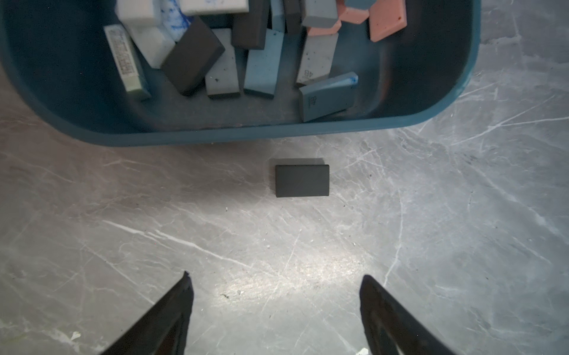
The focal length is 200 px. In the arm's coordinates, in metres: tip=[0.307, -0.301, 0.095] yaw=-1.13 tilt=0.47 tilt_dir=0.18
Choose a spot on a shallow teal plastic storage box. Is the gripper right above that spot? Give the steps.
Shallow teal plastic storage box: pixel (413, 69)
Spot straight below the gripper: (267, 235)
Error right in the image ≈ 0.108 m
Error up in the image ≈ 0.124 m
Image right, in the arm's axes = (cos(yaw), sin(yaw)) = (cos(-1.13), sin(-1.13)) = (0.427, -0.904)
Image up, in the arm's axes = (-sin(yaw), cos(yaw)) = (0.904, 0.427)
Move = error right × image right + error up × image up = 0.108 × (0.427, -0.904) + 0.124 × (0.904, 0.427) = (0.158, -0.045) m
New position = tip + move = (0.307, -0.301) + (0.158, -0.045) = (0.465, -0.346) m
Distance to move = √(0.158² + (-0.045)²) = 0.164 m
Lined up (within 0.02 m)? 0.164 ≥ 0.02, so no
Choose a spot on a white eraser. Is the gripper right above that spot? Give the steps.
White eraser: pixel (137, 12)
Spot straight below the gripper: (267, 235)
Error right in the image ≈ -0.083 m
Error up in the image ≈ 0.145 m
Image right, in the arm's axes = (cos(yaw), sin(yaw)) = (cos(-1.13), sin(-1.13)) = (0.427, -0.904)
Image up, in the arm's axes = (-sin(yaw), cos(yaw)) = (0.904, 0.427)
Move = error right × image right + error up × image up = -0.083 × (0.427, -0.904) + 0.145 × (0.904, 0.427) = (0.096, 0.137) m
New position = tip + move = (0.307, -0.301) + (0.096, 0.137) = (0.403, -0.164) m
Distance to move = √(0.096² + 0.137²) = 0.167 m
Lined up (within 0.02 m)? 0.167 ≥ 0.02, so no
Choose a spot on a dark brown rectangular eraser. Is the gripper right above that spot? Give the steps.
Dark brown rectangular eraser: pixel (186, 65)
Spot straight below the gripper: (267, 235)
Error right in the image ≈ -0.058 m
Error up in the image ≈ 0.123 m
Image right, in the arm's axes = (cos(yaw), sin(yaw)) = (cos(-1.13), sin(-1.13)) = (0.427, -0.904)
Image up, in the arm's axes = (-sin(yaw), cos(yaw)) = (0.904, 0.427)
Move = error right × image right + error up × image up = -0.058 × (0.427, -0.904) + 0.123 × (0.904, 0.427) = (0.086, 0.105) m
New position = tip + move = (0.307, -0.301) + (0.086, 0.105) = (0.393, -0.196) m
Distance to move = √(0.086² + 0.105²) = 0.136 m
Lined up (within 0.02 m)? 0.136 ≥ 0.02, so no
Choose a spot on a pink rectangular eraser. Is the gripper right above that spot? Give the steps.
Pink rectangular eraser: pixel (388, 12)
Spot straight below the gripper: (267, 235)
Error right in the image ≈ 0.092 m
Error up in the image ≈ 0.167 m
Image right, in the arm's axes = (cos(yaw), sin(yaw)) = (cos(-1.13), sin(-1.13)) = (0.427, -0.904)
Image up, in the arm's axes = (-sin(yaw), cos(yaw)) = (0.904, 0.427)
Move = error right × image right + error up × image up = 0.092 × (0.427, -0.904) + 0.167 × (0.904, 0.427) = (0.190, -0.012) m
New position = tip + move = (0.307, -0.301) + (0.190, -0.012) = (0.497, -0.313) m
Distance to move = √(0.190² + (-0.012)²) = 0.190 m
Lined up (within 0.02 m)? 0.190 ≥ 0.02, so no
